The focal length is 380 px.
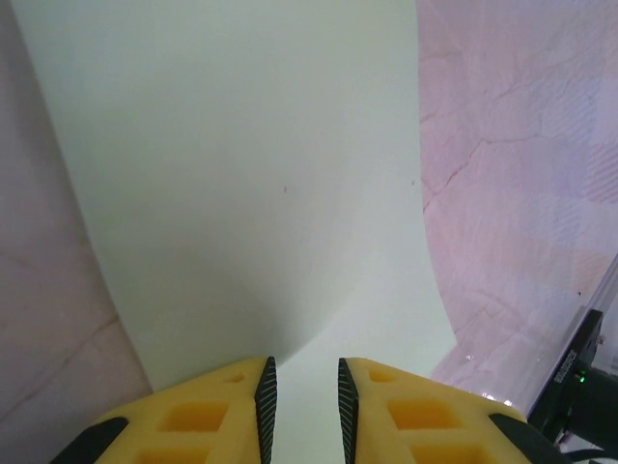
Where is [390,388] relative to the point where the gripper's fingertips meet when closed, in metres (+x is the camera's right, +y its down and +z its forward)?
(0.016, -0.006, -0.021)

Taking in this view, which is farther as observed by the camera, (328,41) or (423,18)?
(423,18)

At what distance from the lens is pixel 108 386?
0.068m

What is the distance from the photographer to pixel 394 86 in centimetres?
10.3

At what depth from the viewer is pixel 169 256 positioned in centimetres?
7.0

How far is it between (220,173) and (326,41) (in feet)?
0.127

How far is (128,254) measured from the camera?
0.214 feet

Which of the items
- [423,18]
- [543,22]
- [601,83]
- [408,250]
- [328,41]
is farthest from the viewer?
[601,83]

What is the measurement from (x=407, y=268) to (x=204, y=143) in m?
0.085

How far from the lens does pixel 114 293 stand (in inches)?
2.57

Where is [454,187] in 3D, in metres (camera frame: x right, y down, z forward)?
(0.055, -0.017, 0.138)

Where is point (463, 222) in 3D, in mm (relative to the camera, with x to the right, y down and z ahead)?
(63, -4, 149)

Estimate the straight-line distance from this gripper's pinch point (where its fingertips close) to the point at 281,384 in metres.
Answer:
0.010

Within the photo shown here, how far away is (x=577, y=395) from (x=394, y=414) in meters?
0.371

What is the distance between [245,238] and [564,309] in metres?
0.334

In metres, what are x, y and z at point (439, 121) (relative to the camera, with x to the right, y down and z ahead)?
(0.044, -0.036, 0.121)

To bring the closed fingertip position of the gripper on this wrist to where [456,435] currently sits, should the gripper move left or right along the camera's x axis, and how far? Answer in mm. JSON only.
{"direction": "right", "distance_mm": 22}

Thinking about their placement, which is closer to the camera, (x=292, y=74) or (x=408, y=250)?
(x=292, y=74)

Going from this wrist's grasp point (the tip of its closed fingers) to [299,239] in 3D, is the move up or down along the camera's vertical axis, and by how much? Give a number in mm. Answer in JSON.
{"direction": "up", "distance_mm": 34}

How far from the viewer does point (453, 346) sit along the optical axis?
0.171 metres

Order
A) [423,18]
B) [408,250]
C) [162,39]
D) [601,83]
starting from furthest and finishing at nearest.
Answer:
1. [601,83]
2. [408,250]
3. [423,18]
4. [162,39]

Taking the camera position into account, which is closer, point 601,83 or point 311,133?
point 311,133

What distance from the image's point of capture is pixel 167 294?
0.236 feet

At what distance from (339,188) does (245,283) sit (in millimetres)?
34

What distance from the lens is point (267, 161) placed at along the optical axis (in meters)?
0.080

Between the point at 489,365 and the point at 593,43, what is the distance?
0.614ft

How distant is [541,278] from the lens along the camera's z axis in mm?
244
